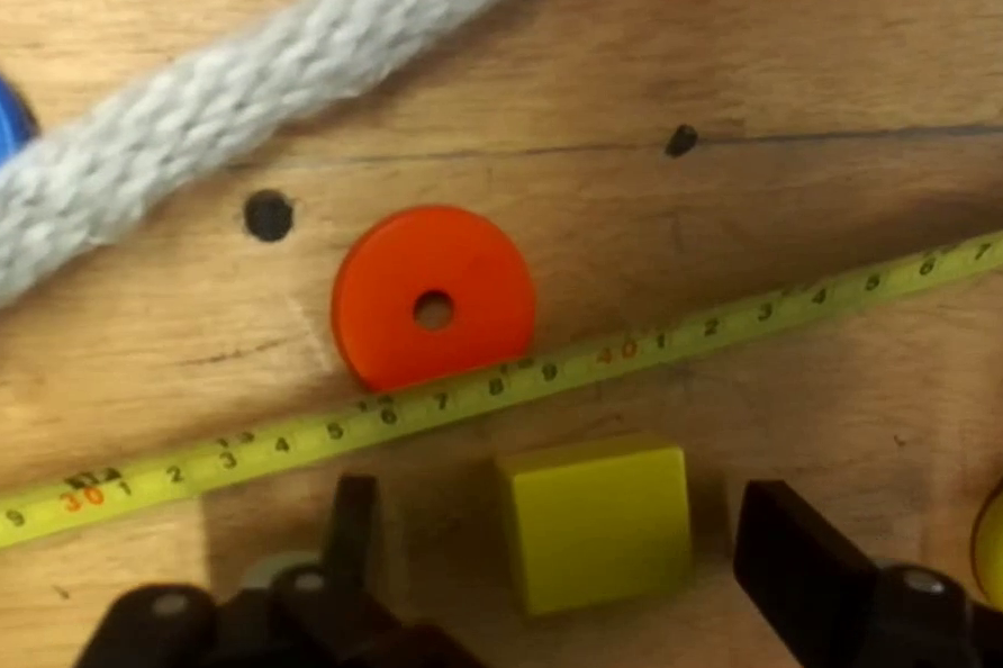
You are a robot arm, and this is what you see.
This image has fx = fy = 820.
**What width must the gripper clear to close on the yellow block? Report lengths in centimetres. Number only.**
3.3

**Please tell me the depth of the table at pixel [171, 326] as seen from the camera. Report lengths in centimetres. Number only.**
15.4

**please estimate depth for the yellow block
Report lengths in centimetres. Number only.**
14.8

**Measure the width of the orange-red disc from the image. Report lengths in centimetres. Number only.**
3.6

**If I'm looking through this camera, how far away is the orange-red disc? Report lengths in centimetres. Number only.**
14.4

